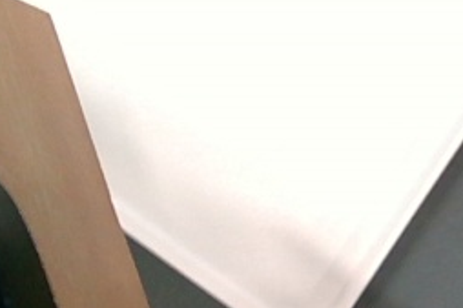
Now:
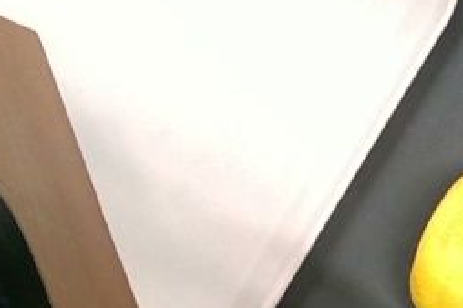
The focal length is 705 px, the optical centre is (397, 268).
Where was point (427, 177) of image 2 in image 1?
out of view
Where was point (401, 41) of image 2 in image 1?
out of view
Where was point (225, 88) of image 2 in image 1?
[335, 38]
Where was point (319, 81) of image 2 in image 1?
[435, 33]
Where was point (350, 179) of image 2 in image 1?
out of view
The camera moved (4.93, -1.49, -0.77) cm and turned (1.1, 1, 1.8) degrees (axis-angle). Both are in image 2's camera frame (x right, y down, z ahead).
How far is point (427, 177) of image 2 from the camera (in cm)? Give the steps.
In image 1: out of view, so can't triangulate
Estimated depth ≈ 36.2 cm
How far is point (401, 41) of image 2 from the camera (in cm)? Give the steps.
In image 1: out of view, so can't triangulate
Estimated depth ≈ 35.6 cm
